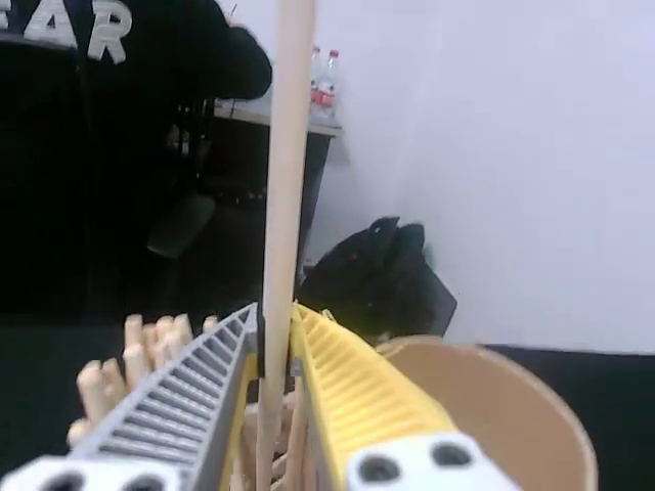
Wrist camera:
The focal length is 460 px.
Distance between the point at x=601, y=58 and the point at x=617, y=153 please
A) 19 cm
B) 9 cm
-> B)
Distance between the point at x=539, y=21 and the point at x=566, y=69 please
A) 8 cm
B) 5 cm
C) 11 cm
D) 4 cm
-> A)
Distance between the point at x=488, y=102 and the point at x=620, y=63 please
A) 18 cm
B) 36 cm
C) 70 cm
-> A)
Distance of the point at x=582, y=155 from the lens?
A) 44 cm
B) 26 cm
-> A)
What's the depth of the point at x=617, y=153 in this frame?
A) 28 cm
B) 57 cm
C) 81 cm
D) 40 cm
-> D)
From where this photo was taken, how far away is the point at x=488, y=102?
A) 27 cm
B) 58 cm
-> B)
